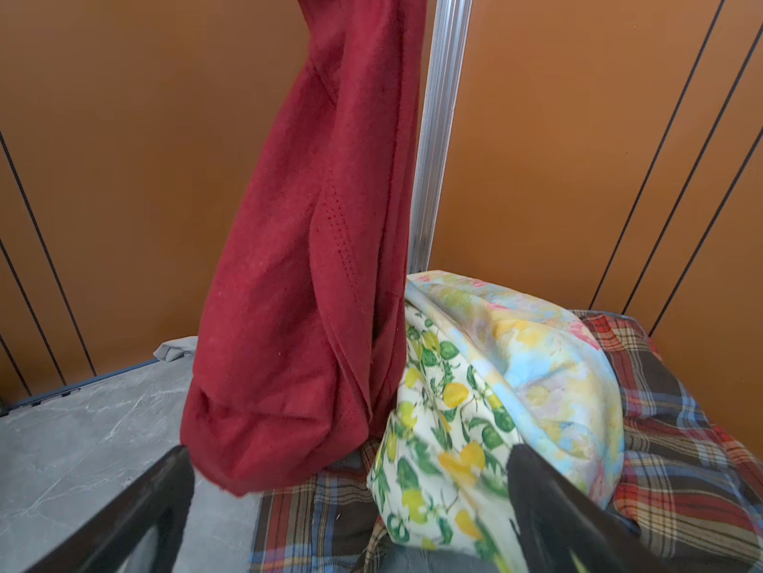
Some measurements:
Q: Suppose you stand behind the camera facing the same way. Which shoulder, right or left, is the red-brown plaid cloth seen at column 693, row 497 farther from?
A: left
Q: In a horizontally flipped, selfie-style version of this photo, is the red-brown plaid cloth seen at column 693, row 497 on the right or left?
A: left
